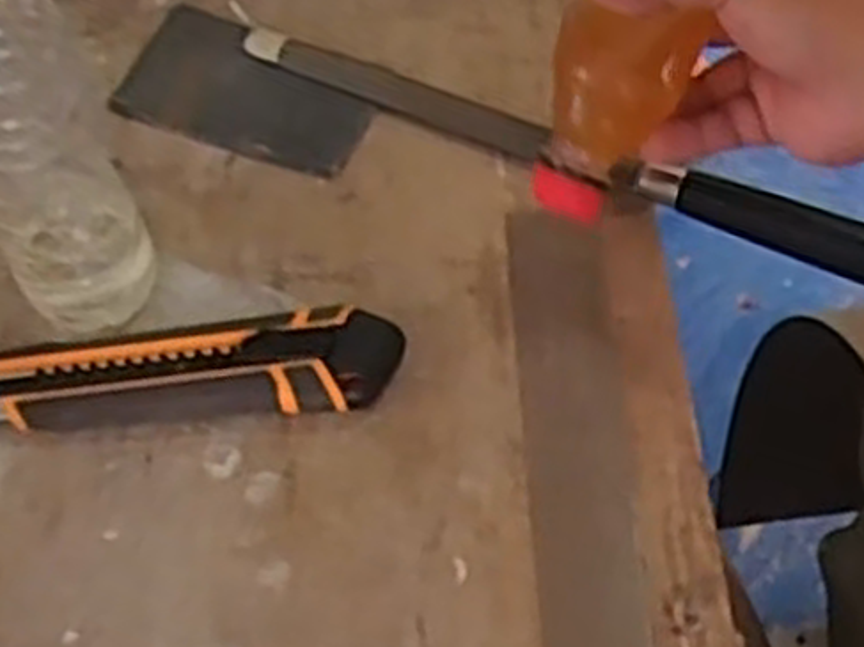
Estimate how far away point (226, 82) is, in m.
0.632
